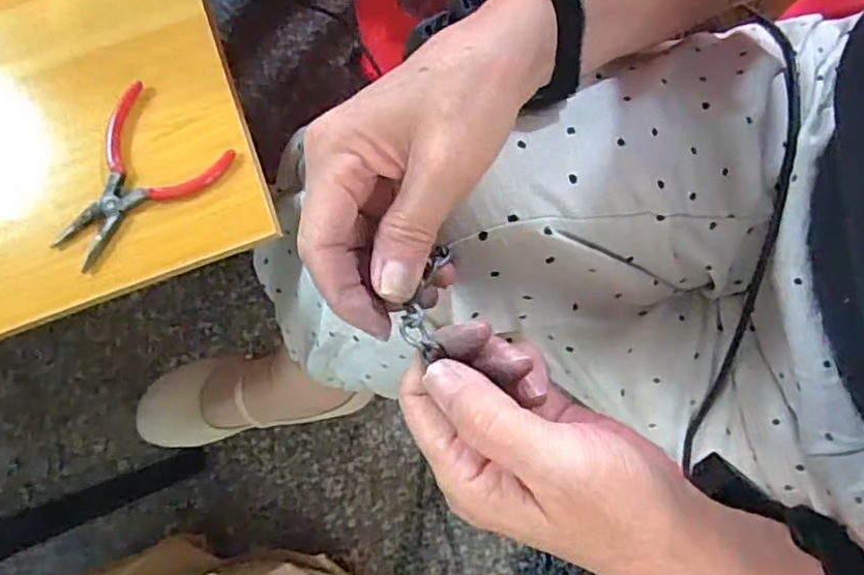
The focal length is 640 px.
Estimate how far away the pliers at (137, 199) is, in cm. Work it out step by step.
Opposite edges: (53, 246), (235, 150)
True size across the line of sight ~ 13.2 cm
Size in pixels = sqrt((235 - 53)**2 + (246 - 150)**2) = 206 px
Distance = focal length * true size / size in pixels = 640 * 13.2 / 206 = 41.0 cm
